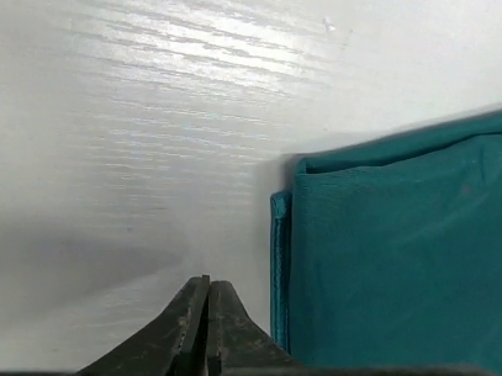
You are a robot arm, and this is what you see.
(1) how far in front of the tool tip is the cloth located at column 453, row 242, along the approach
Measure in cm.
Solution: ~5.8 cm
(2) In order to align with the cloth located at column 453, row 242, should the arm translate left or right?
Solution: Right
